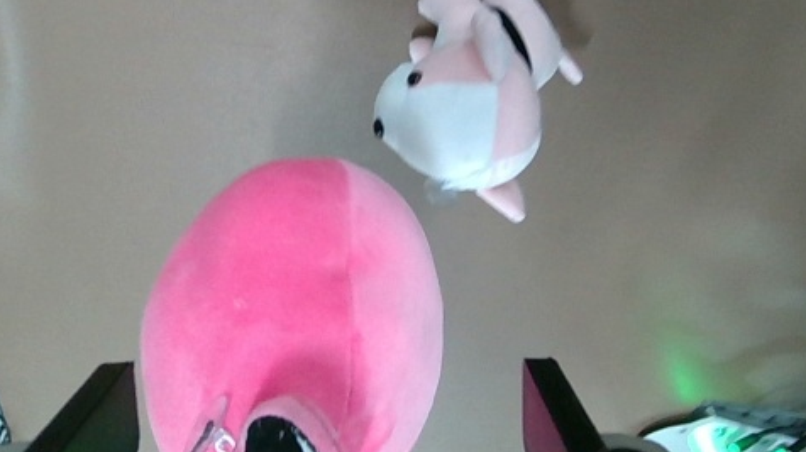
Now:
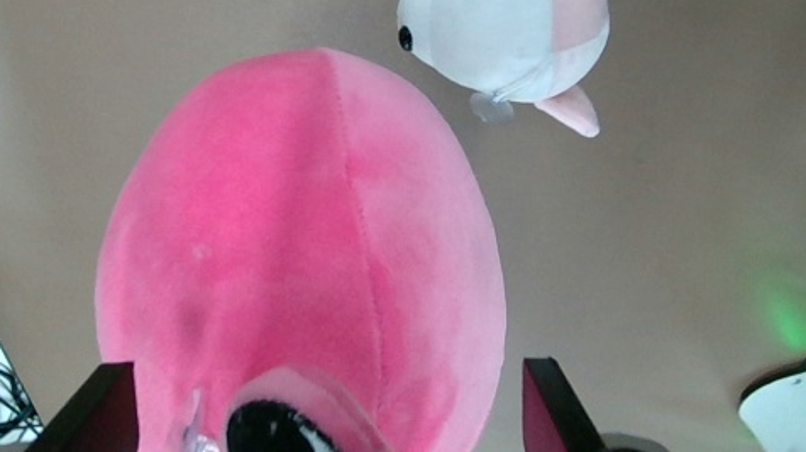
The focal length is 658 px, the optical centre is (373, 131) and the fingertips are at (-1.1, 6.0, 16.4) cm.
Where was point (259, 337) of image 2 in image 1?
[271, 370]
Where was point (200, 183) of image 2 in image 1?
[245, 254]
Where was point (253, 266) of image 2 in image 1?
[274, 320]
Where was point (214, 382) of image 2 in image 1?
[234, 394]
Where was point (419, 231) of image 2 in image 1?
[388, 312]
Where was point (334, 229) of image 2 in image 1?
[332, 304]
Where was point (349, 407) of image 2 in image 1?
[326, 427]
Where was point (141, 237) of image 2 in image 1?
[197, 283]
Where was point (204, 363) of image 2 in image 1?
[229, 379]
